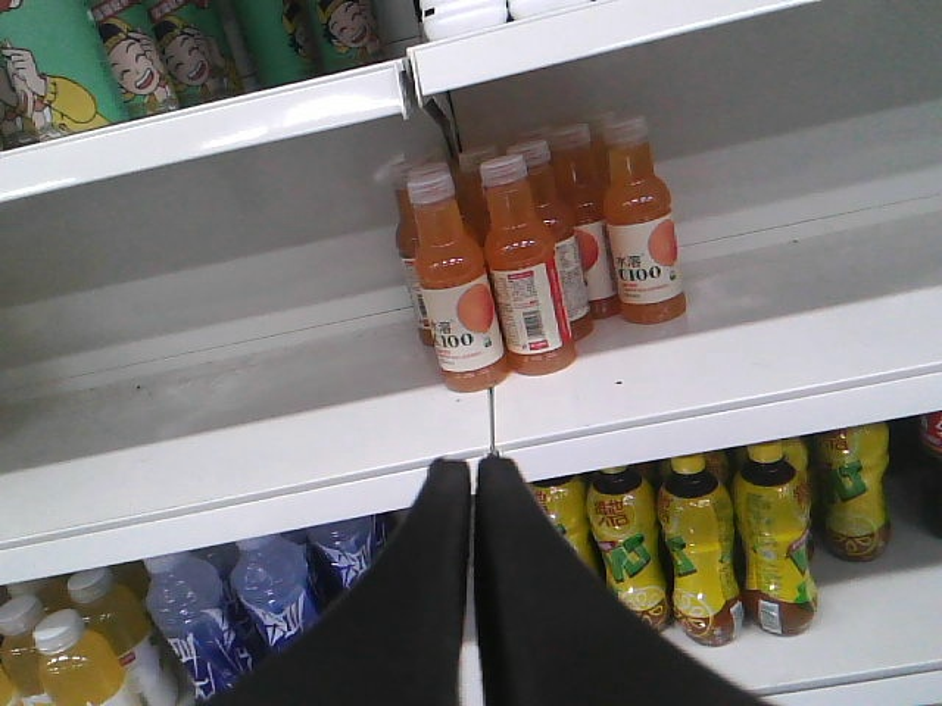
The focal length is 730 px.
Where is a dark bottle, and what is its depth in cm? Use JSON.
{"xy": [930, 486], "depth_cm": 76.6}
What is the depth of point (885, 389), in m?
0.536
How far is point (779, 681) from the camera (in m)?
0.660
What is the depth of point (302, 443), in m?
0.657
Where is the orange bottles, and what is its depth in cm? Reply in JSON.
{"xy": [508, 265], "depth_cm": 63.6}
